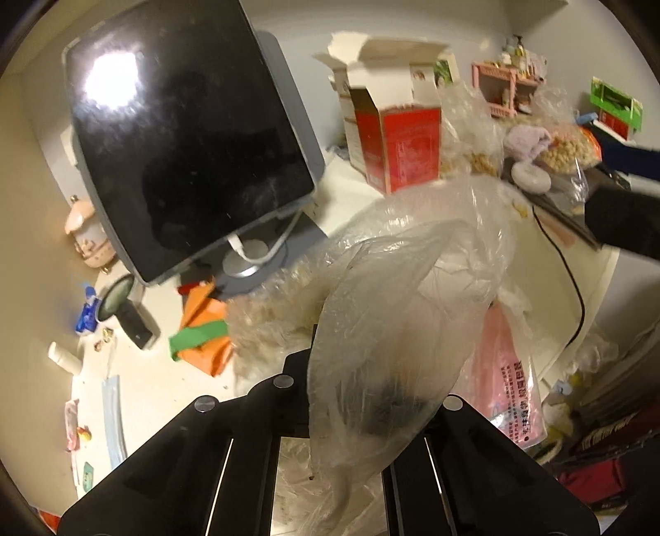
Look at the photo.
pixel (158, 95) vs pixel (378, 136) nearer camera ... pixel (158, 95)
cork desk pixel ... not visible
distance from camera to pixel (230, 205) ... 0.233 metres
